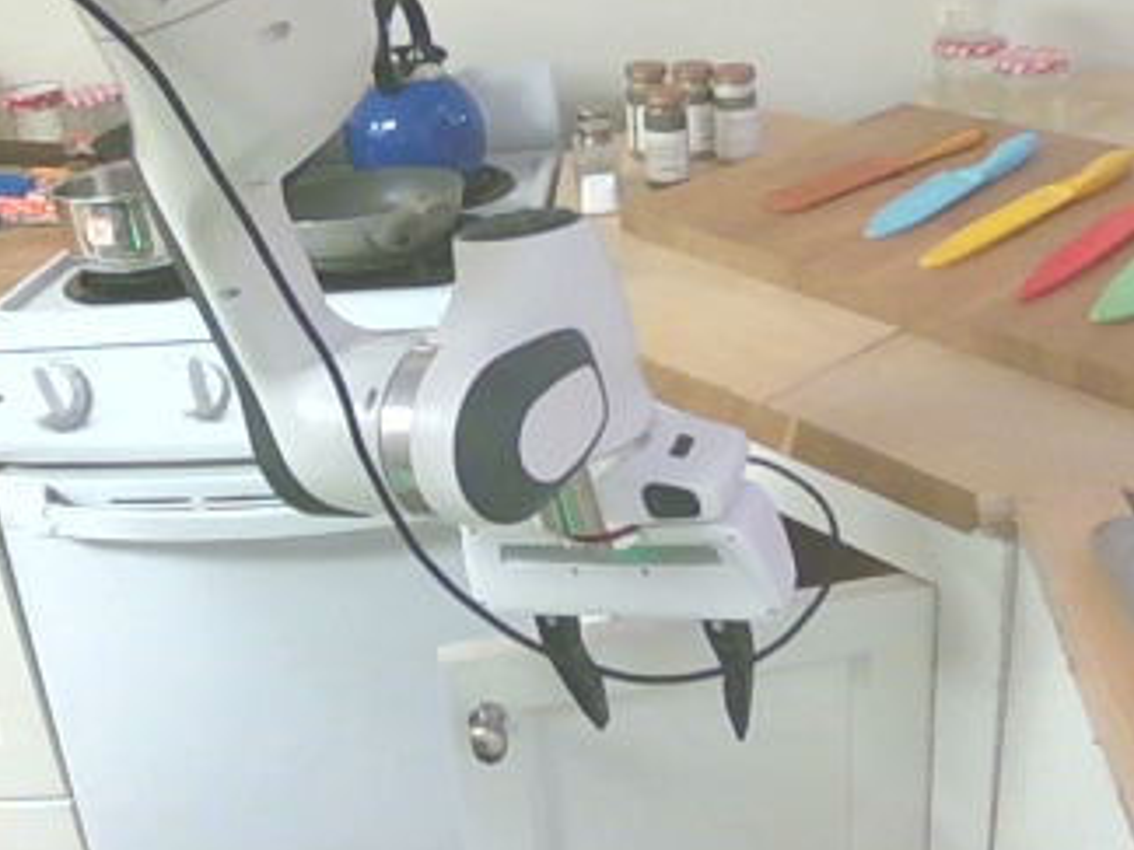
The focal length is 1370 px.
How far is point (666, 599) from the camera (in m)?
0.794
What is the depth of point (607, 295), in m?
0.725
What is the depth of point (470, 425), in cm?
64.2
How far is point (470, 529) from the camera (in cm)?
82.5
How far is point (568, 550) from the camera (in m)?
0.808
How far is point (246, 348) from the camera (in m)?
0.689
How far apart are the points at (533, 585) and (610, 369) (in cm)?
17.4
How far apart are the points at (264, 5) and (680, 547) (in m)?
0.399
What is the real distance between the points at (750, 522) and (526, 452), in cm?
15.8
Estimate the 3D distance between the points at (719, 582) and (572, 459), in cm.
14.9
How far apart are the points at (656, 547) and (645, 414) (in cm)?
8.3
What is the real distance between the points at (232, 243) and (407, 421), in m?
0.119
